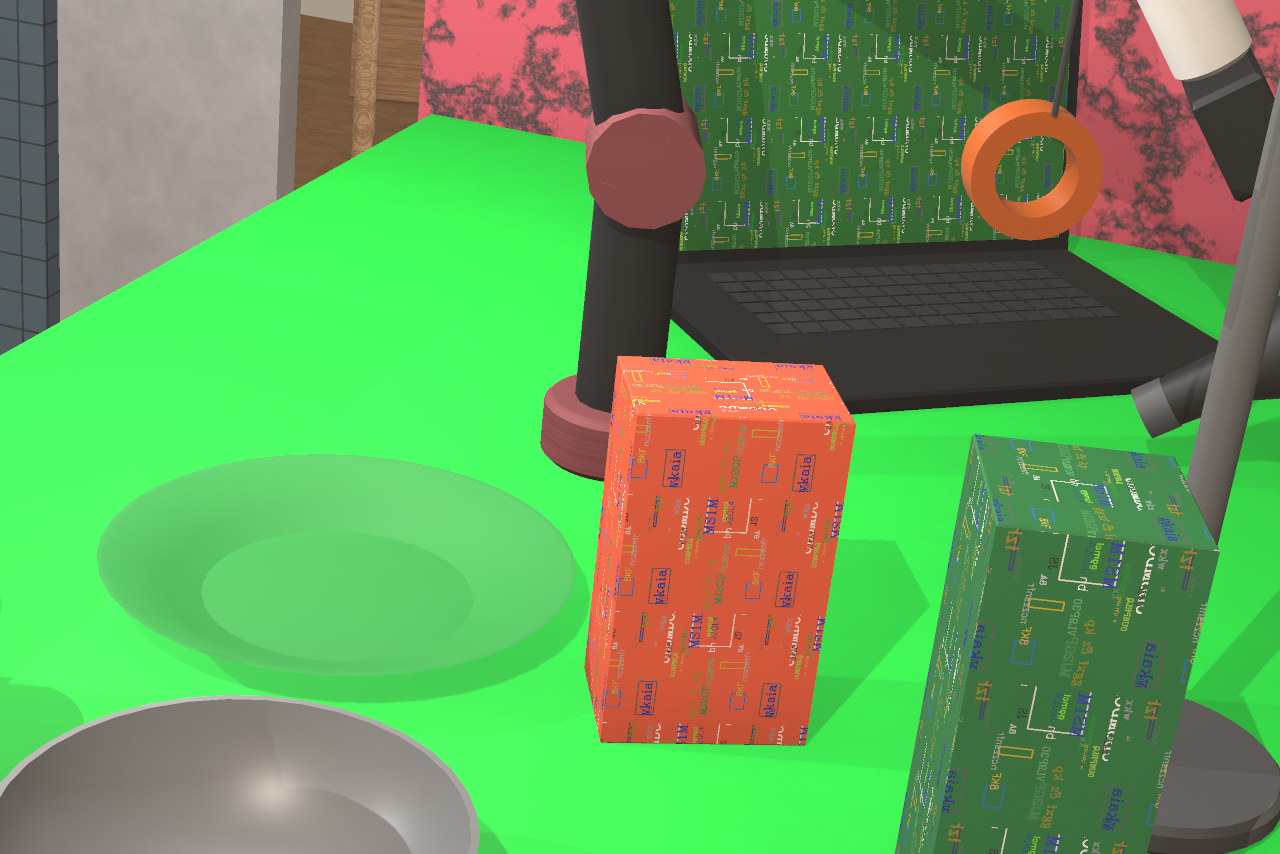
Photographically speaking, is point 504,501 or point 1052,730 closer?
point 1052,730

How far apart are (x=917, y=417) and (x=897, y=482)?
0.328ft

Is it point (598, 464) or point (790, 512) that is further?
point (598, 464)

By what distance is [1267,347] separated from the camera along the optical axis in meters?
1.11

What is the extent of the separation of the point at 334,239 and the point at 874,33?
0.40 meters

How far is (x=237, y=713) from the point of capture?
30.71 inches

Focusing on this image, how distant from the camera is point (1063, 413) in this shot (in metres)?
1.27

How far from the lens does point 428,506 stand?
102.7 cm

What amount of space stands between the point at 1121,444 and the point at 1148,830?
54.7cm

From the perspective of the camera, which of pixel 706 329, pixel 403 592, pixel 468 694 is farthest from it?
pixel 706 329

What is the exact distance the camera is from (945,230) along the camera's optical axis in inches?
58.81

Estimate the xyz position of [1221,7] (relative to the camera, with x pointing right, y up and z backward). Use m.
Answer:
(0.295, 0.213, -1.043)

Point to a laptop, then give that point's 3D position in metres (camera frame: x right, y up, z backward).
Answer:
[886, 211], at (0.176, 0.154, -1.471)

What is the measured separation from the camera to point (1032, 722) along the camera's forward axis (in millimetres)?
698

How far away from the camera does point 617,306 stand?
42.60 inches

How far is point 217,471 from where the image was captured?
40.02 inches

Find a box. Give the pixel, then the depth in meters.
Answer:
(715, 550), 0.839 meters

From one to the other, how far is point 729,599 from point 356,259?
24.25 inches

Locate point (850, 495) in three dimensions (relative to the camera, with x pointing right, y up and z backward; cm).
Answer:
(11.5, -3.7, -112.5)
